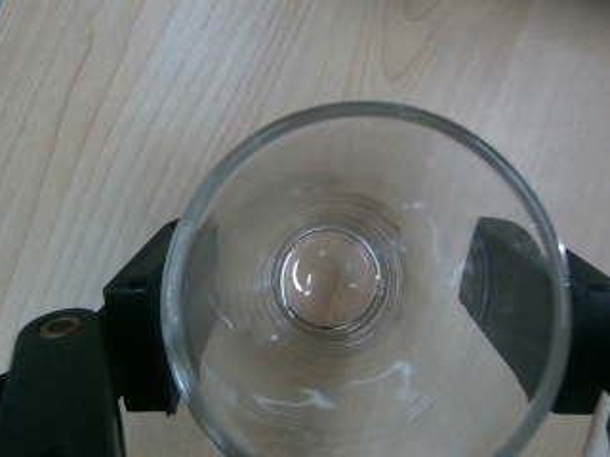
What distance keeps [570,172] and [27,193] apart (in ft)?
0.761

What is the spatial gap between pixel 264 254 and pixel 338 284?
3.2cm

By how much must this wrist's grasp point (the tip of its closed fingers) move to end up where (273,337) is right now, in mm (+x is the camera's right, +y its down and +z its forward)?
(-22, 34, 44)

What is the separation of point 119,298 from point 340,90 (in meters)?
0.136

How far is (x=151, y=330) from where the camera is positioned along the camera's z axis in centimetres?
7.5

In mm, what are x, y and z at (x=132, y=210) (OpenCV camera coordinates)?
(-73, -8, 174)

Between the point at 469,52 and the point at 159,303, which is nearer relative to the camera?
the point at 159,303

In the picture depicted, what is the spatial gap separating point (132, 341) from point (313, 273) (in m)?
0.097

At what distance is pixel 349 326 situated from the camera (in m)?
0.164

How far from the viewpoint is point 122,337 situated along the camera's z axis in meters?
0.075

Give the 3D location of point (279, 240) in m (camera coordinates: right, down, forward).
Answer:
(-0.010, 0.005, 0.161)

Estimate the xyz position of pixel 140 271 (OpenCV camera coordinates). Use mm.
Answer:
(-32, 8, 80)

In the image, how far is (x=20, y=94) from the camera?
7.03 inches

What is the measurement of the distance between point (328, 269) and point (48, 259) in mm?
117

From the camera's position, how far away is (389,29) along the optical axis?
0.593ft

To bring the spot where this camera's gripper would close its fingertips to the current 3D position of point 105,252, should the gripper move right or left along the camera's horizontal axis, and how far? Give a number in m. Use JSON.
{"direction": "left", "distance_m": 0.093}

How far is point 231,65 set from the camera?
0.180 metres

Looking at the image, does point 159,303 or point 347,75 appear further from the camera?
point 347,75

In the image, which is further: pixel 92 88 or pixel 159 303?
pixel 92 88

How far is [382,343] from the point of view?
0.516 ft

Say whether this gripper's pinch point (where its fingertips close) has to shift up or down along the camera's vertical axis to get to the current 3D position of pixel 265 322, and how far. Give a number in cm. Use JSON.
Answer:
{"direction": "down", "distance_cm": 2.9}

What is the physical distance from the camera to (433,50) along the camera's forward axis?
7.08 inches

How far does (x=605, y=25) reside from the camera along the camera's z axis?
181 mm

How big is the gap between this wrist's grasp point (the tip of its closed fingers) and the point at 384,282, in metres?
0.056

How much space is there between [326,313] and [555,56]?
0.492ft
